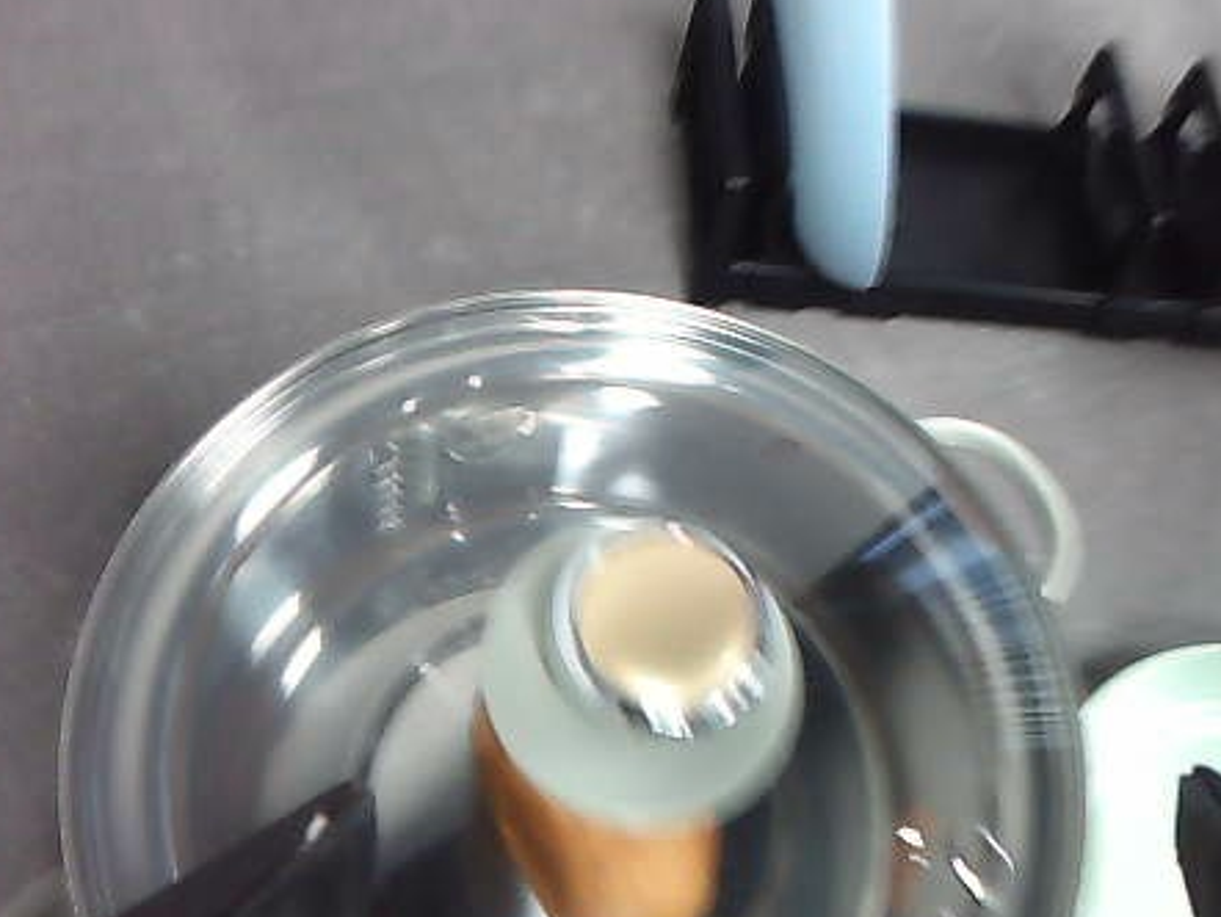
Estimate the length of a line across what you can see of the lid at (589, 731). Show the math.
Real size ≈ 24.3 cm
Endpoints: (65, 728), (1076, 734)
Apparent size = √((1076 − 65)² + (734 − 728)²) = 1011 px
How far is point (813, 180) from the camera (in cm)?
45.0
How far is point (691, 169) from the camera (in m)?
0.566
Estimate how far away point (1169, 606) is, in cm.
54.3
